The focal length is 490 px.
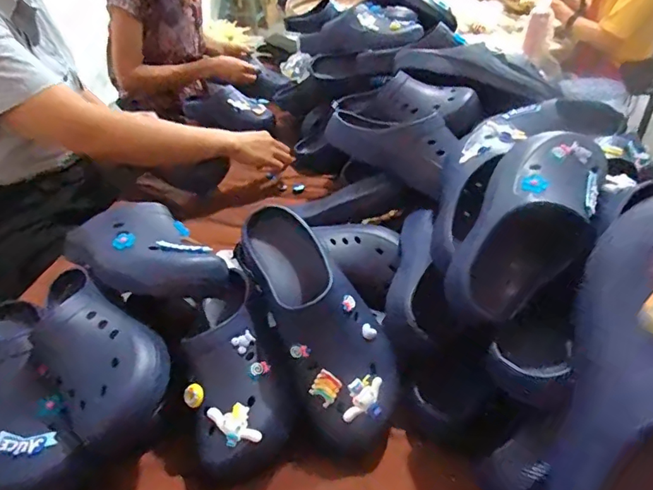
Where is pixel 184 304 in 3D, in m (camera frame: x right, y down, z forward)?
(-0.187, 0.078, 0.645)

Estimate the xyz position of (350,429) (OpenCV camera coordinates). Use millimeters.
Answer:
(26, 199, 528)

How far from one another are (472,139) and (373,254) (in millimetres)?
219

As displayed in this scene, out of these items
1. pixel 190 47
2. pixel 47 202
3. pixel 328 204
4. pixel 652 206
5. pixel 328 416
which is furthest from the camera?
pixel 190 47

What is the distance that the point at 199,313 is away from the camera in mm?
643

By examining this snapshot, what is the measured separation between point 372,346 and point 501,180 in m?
0.24

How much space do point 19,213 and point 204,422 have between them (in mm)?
714

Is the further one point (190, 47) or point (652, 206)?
point (190, 47)

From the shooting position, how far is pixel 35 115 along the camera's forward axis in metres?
0.82

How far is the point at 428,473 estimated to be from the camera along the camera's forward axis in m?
0.54

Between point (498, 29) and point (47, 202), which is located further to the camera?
point (498, 29)

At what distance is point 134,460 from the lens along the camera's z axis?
1.704ft

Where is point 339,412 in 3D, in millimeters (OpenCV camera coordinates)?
(14, 180, 527)

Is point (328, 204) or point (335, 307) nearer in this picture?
point (335, 307)

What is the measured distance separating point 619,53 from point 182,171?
160.4cm

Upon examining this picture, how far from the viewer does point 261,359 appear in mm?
551

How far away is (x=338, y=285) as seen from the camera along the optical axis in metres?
0.57

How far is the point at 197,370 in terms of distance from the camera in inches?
21.03

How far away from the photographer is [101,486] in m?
0.50

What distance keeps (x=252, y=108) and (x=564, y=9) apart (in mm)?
1526

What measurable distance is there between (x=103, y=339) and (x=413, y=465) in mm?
363

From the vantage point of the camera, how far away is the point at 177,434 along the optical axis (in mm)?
537

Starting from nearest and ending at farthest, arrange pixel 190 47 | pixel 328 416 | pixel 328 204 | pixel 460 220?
pixel 328 416
pixel 460 220
pixel 328 204
pixel 190 47
